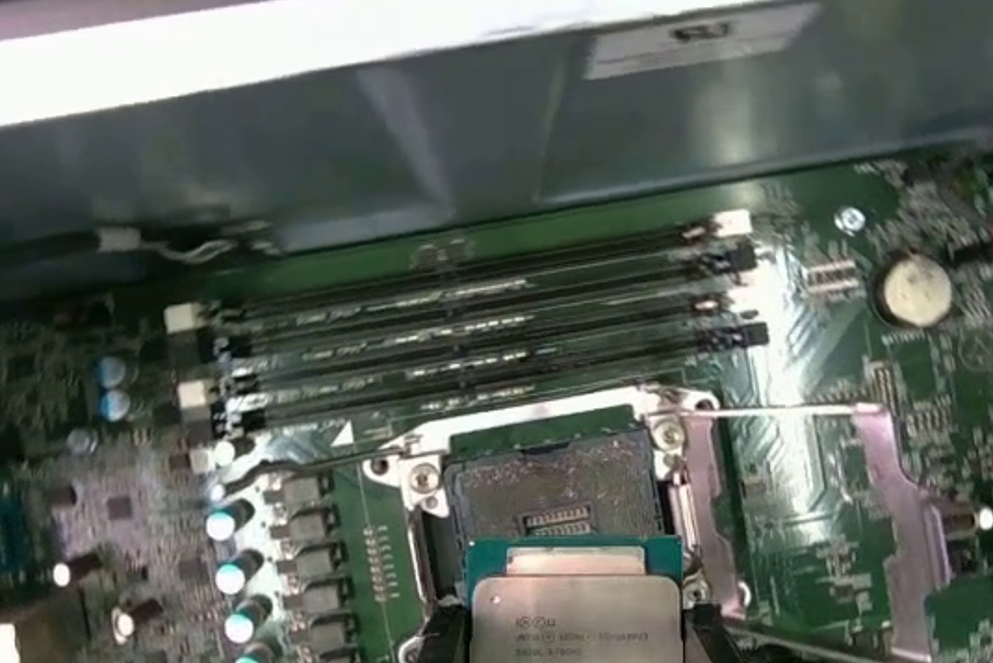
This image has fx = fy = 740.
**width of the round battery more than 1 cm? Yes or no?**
yes

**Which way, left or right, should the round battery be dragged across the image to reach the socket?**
left

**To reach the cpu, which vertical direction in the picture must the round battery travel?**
down

